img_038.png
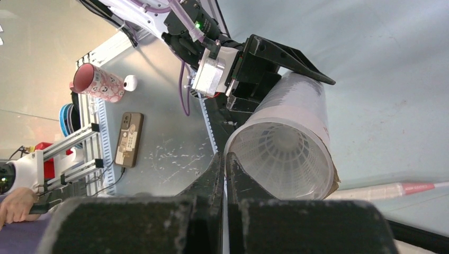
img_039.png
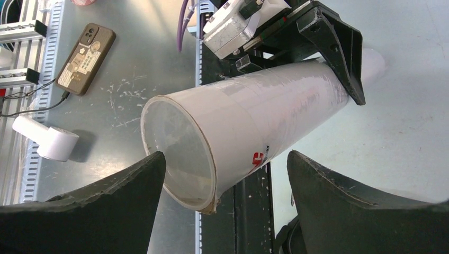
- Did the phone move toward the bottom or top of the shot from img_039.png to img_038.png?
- Bottom.
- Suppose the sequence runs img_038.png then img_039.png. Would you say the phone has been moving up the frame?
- Yes.
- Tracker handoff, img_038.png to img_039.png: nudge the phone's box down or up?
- Up.
